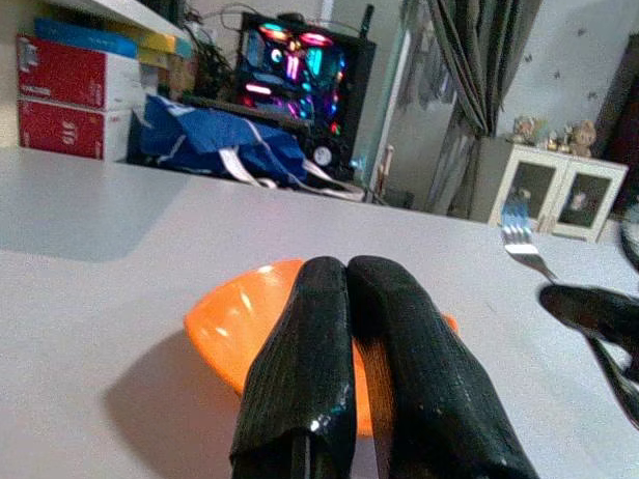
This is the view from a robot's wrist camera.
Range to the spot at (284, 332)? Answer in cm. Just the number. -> 7.3
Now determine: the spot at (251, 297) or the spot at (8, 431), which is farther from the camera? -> spot at (251, 297)
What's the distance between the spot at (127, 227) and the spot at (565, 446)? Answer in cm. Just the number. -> 47.9
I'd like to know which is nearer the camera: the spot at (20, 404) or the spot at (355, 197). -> spot at (20, 404)
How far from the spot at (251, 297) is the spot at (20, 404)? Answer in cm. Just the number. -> 15.0
